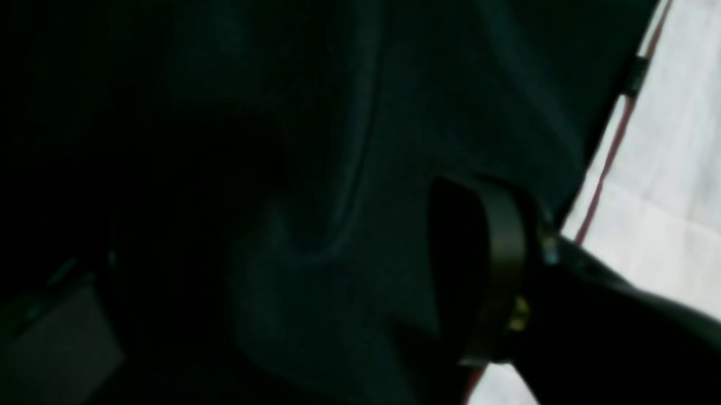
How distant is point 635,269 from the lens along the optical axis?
0.642ft

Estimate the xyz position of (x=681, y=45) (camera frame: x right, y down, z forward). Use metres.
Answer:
(0.142, -0.069, 0.214)

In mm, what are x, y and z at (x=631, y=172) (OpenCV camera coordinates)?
(115, -12, 203)

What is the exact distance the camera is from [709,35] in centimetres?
21.6

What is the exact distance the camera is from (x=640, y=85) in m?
0.210

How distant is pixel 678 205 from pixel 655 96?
0.049m

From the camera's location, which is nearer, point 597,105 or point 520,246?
point 520,246

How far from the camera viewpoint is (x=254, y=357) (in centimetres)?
17.5

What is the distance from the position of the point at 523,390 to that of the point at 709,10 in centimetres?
18.9

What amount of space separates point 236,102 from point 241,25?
3.1 cm

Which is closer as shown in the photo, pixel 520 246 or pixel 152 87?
pixel 520 246

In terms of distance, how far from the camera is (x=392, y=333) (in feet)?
0.603

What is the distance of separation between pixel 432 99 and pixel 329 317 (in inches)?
4.06

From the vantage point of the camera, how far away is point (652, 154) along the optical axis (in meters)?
0.205

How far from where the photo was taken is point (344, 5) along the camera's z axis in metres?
0.191

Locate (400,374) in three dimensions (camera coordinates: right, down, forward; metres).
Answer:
(0.016, 0.071, 0.181)

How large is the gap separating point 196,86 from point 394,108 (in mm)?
82

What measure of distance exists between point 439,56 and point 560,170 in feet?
0.235

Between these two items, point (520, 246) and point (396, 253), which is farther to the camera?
point (396, 253)

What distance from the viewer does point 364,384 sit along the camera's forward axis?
0.589ft

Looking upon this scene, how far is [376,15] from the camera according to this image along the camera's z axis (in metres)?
0.195
